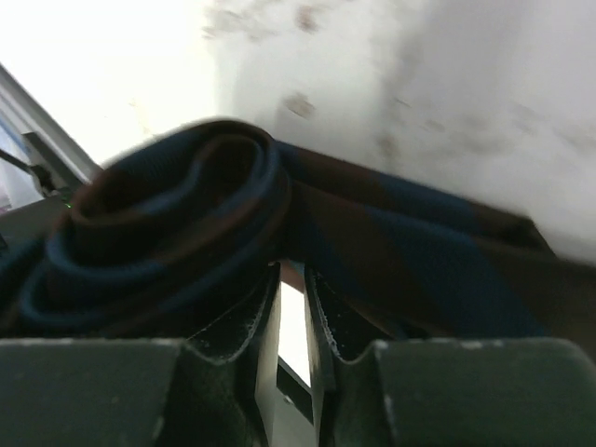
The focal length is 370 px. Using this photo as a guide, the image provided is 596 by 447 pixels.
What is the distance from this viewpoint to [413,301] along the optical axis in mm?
108

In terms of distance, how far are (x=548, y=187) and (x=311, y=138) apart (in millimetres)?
69

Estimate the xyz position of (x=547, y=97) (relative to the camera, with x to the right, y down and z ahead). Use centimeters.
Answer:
(5.3, -2.7, 7.6)

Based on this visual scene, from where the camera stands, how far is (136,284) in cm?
7.4

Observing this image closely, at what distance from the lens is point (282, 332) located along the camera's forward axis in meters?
0.194

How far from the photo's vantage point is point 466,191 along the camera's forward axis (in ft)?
0.315

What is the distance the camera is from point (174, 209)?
8.6 cm

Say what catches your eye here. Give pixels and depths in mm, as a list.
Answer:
- roll (177,233): 87 mm

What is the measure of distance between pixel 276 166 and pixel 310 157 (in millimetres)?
16

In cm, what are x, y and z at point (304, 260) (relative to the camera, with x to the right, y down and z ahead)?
(0.3, 1.3, 13.0)

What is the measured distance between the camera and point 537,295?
8.8cm

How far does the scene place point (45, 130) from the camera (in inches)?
12.40

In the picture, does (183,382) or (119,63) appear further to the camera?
(119,63)

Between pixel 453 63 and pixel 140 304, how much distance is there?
0.089m

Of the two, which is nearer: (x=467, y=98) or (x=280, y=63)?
(x=467, y=98)

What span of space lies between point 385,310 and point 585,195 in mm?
61

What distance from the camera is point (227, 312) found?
0.096 metres

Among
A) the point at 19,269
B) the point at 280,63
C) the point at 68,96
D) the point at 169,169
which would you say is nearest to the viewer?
the point at 19,269
